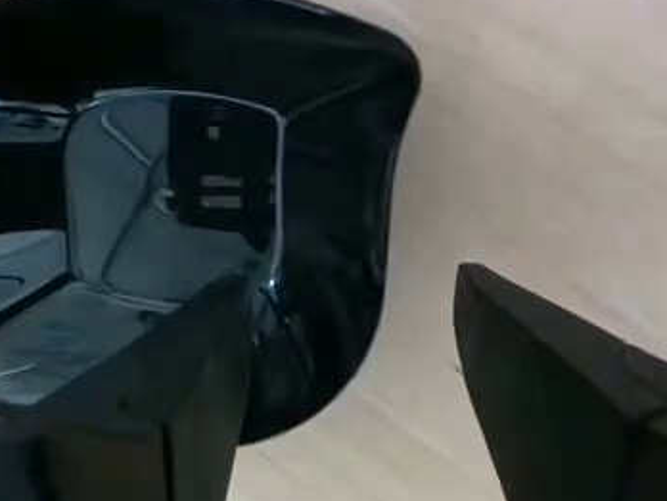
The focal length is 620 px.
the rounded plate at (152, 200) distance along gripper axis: 0.6 cm
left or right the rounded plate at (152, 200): Left
